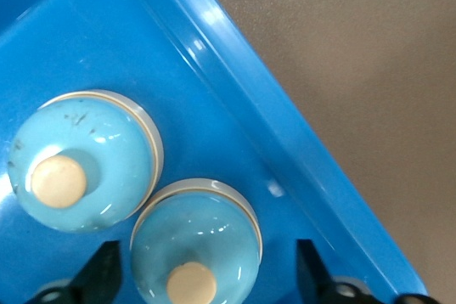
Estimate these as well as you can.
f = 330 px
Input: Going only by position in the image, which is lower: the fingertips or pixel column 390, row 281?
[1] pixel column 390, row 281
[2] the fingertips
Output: [1] pixel column 390, row 281
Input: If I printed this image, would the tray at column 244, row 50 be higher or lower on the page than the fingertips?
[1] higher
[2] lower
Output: [1] higher
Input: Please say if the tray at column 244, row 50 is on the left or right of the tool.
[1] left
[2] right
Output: [2] right
